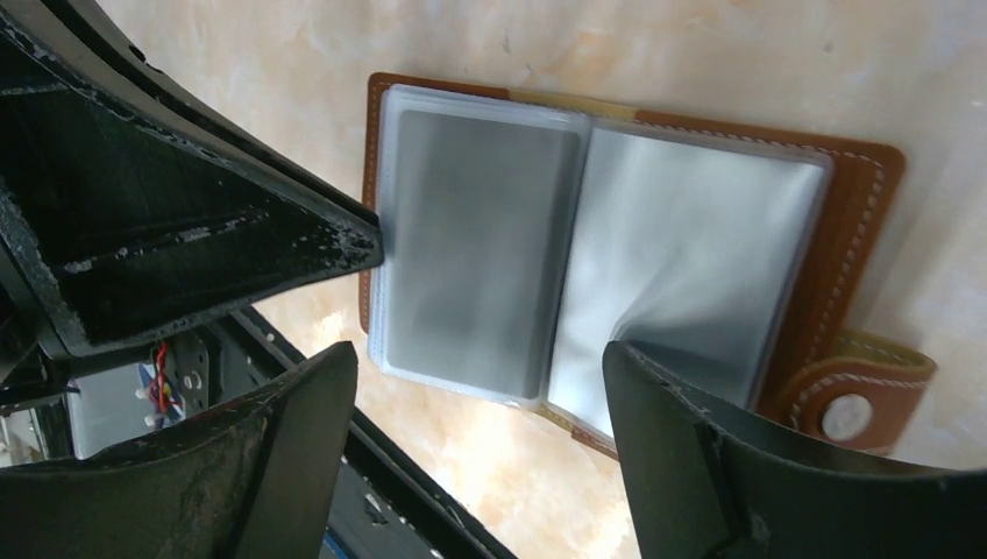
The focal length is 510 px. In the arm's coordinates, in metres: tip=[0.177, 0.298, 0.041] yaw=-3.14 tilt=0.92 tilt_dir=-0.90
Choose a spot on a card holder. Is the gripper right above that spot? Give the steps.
Card holder: pixel (821, 367)
Going straight down, the gripper lands at: (505, 342)
Offset right in the image ≈ 0.083 m
Offset up in the image ≈ 0.012 m (measured in the arm's xy plane; from this camera angle, the point appears below the landing spot)
Image right, in the arm's axes = (cos(yaw), sin(yaw)) = (cos(-3.14), sin(-3.14)) = (-1.000, -0.002)
Image up, in the arm's axes = (-sin(yaw), cos(yaw)) = (0.002, -1.000)
Move = offset right · image right + offset up · image up = 0.083 · (-1.000, -0.002) + 0.012 · (0.002, -1.000) = (-0.083, -0.012) m
Target = tip + move = (0.177, 0.298) + (-0.083, -0.012) = (0.094, 0.286) m
Distance to move = √((-0.083)² + (-0.012)²) = 0.084 m
Lined up (within 0.02 m)? 0.084 ≥ 0.02, so no
